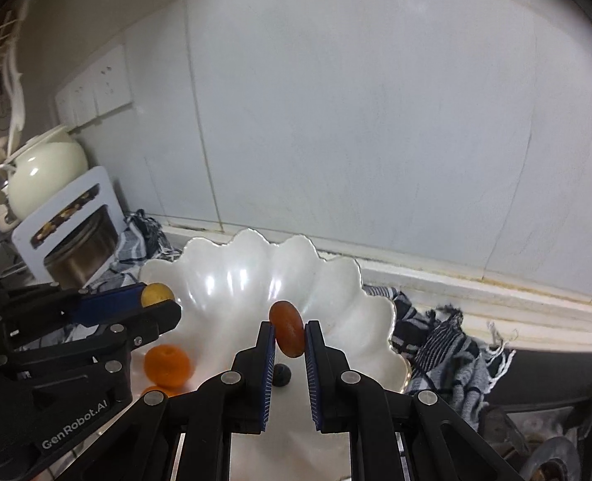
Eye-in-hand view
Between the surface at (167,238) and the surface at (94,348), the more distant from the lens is the surface at (167,238).
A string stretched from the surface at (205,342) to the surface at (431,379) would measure 0.229 m.
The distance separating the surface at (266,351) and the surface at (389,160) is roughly 0.193 m.
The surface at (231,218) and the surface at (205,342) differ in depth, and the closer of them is the surface at (205,342).
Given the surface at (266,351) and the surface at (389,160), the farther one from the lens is the surface at (389,160).
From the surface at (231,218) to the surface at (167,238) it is 0.124 m.
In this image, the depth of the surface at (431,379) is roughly 0.186 m.
